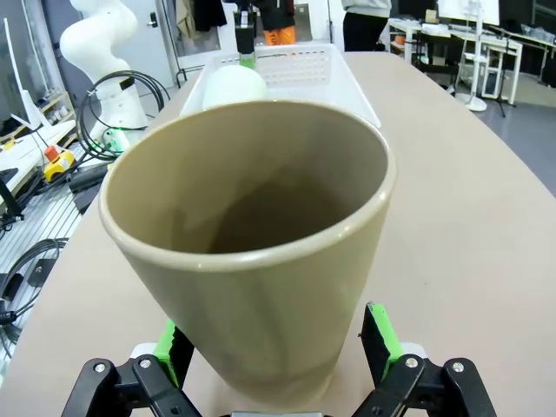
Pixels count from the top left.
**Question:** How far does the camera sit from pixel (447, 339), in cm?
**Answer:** Approx. 19.1 cm.

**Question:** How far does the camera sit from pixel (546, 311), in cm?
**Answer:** Approx. 18.5 cm.

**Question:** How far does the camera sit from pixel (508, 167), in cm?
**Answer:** Approx. 33.6 cm.

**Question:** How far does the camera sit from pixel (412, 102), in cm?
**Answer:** Approx. 50.3 cm.

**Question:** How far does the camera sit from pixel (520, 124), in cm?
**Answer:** Approx. 222.8 cm.

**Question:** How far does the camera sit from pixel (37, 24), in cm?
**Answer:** Approx. 274.3 cm.

